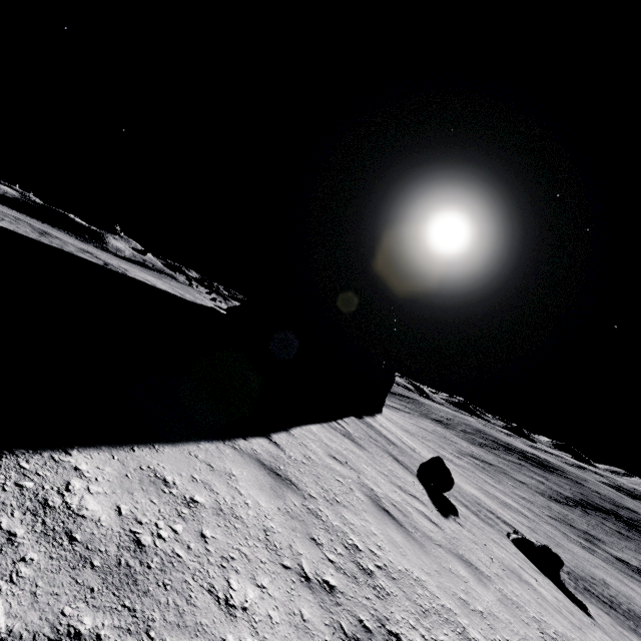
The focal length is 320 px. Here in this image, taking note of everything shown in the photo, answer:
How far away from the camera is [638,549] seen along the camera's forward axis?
101 ft

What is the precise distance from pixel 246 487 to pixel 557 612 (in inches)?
296

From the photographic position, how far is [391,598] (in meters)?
3.13

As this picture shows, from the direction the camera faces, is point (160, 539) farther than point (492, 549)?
No

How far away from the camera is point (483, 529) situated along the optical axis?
998 centimetres

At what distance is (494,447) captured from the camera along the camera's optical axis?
5391cm

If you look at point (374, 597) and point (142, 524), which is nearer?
point (142, 524)

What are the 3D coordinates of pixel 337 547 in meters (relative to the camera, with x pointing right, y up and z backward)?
(0.17, -2.38, -3.37)

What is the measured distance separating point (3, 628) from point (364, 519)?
4.12m

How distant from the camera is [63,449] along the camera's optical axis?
218 cm

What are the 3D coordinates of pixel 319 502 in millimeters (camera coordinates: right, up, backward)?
(-6, -2337, -4121)

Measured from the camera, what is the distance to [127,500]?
214 centimetres

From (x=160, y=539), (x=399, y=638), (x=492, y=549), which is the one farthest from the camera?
(x=492, y=549)

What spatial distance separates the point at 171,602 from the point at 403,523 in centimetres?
472

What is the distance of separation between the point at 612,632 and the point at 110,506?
44.3ft

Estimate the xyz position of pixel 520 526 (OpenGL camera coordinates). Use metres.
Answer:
(11.32, -11.66, -18.16)

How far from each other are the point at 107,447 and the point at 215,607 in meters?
1.39

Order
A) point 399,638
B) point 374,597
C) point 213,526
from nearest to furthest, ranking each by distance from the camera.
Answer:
point 213,526
point 399,638
point 374,597

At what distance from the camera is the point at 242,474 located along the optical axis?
348 centimetres

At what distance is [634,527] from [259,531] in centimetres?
5689

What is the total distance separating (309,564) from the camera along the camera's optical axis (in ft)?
9.18

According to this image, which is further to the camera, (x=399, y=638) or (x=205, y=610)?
(x=399, y=638)

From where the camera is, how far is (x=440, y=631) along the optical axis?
124 inches
